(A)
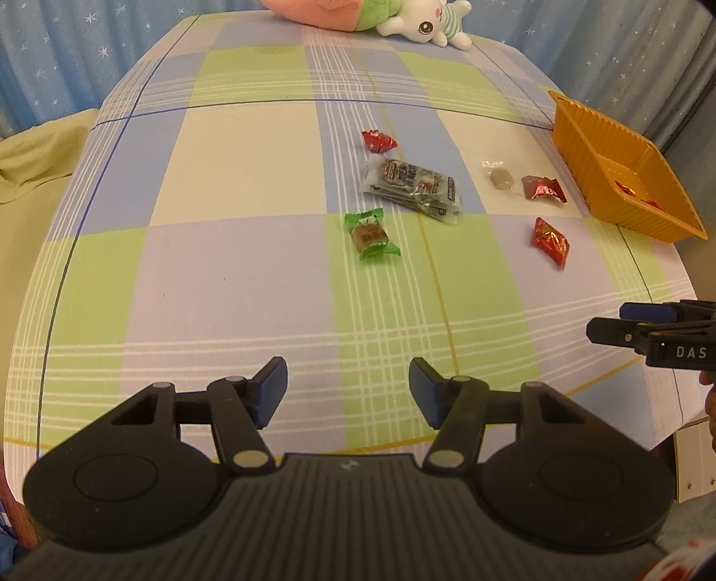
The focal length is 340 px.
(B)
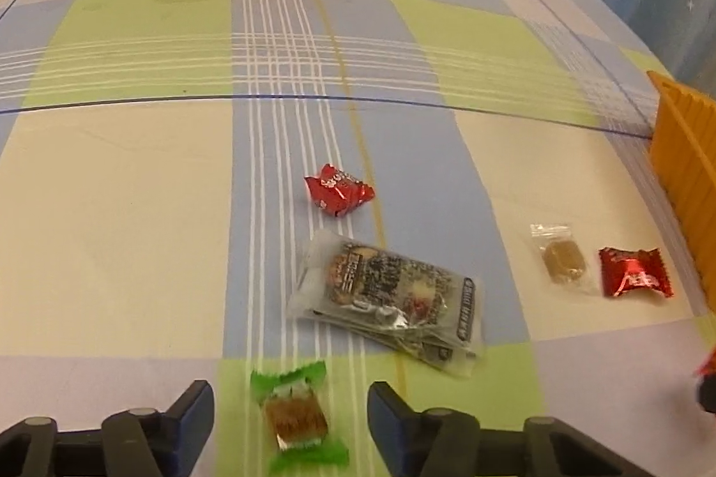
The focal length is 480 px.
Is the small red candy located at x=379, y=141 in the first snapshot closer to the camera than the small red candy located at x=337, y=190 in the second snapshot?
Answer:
no
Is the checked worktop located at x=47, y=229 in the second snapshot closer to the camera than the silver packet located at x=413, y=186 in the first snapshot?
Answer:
yes
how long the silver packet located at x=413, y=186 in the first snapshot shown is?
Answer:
8.5cm
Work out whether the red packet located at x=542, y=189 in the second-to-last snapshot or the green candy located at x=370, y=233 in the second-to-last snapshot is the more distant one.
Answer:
the red packet
